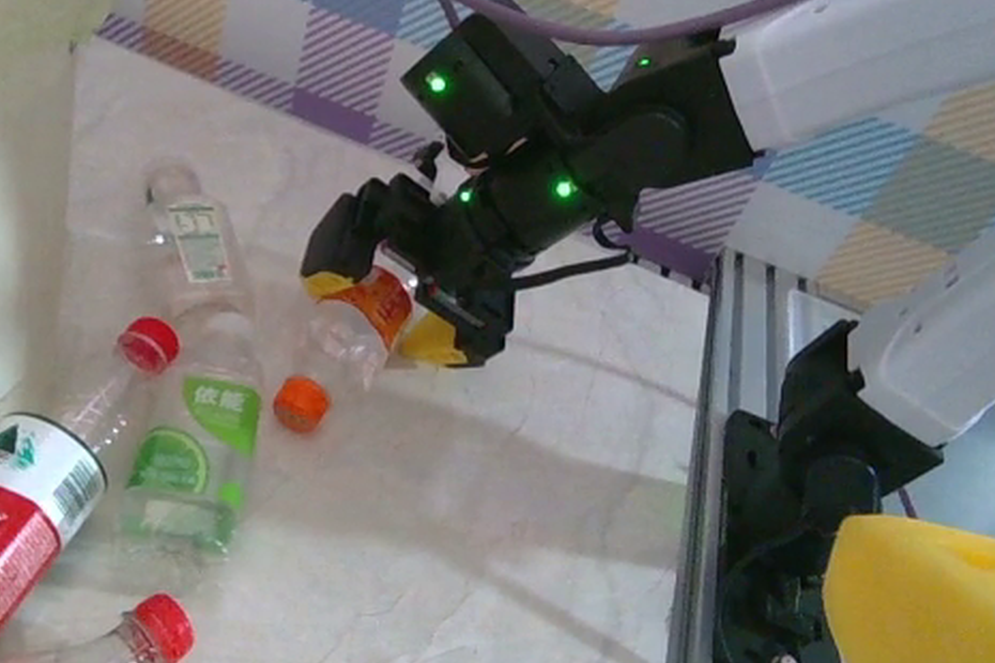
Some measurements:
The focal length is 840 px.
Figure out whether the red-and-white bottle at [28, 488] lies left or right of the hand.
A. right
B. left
B
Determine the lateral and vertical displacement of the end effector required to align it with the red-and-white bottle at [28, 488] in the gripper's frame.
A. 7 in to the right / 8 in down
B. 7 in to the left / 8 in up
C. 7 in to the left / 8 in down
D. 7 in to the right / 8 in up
C
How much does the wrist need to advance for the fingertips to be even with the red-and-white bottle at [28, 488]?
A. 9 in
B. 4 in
A
